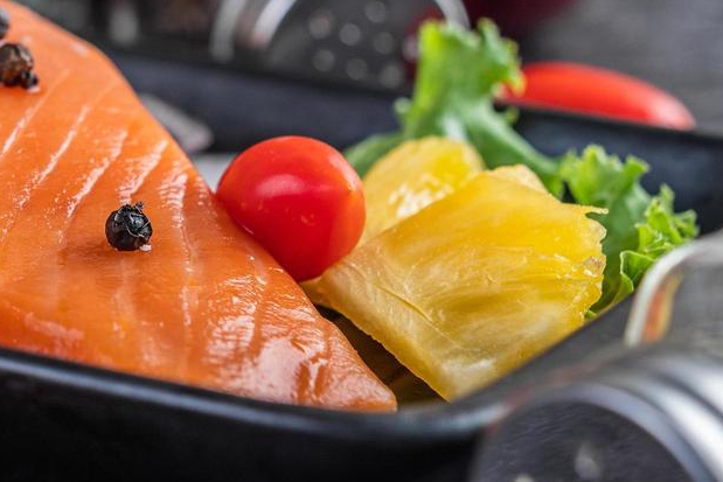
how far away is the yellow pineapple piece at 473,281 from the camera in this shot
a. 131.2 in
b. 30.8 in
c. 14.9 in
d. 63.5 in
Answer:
c
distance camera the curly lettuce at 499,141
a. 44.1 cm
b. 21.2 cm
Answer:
a
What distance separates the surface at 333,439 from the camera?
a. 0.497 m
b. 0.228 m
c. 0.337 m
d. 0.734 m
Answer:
c
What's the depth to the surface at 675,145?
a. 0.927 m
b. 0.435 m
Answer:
b
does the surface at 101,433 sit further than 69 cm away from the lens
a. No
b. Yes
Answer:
a
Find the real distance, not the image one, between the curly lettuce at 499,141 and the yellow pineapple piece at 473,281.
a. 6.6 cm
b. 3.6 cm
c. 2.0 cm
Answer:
a
